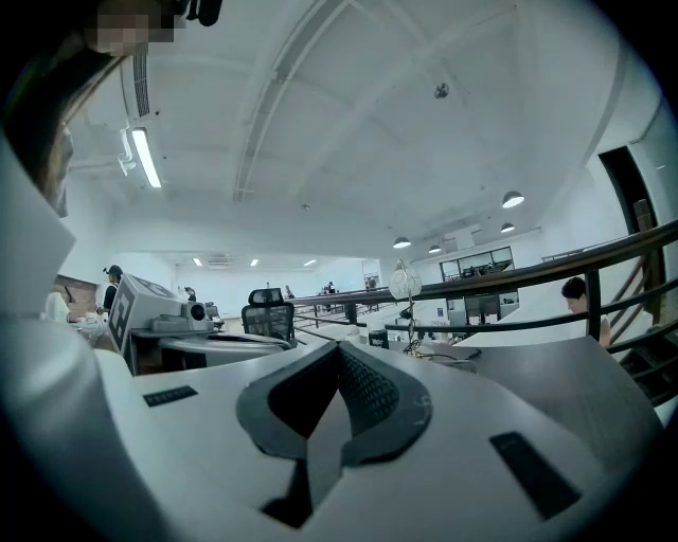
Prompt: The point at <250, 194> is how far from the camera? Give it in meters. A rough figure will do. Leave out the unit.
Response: 3.13

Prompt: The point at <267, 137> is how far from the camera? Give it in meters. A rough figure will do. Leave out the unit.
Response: 1.99

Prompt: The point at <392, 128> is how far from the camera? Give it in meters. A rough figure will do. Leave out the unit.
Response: 2.17

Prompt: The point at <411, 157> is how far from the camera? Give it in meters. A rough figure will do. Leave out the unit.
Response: 2.79

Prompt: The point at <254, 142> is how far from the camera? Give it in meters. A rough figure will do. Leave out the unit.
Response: 1.95

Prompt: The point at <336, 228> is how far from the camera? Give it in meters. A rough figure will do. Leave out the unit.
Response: 4.26

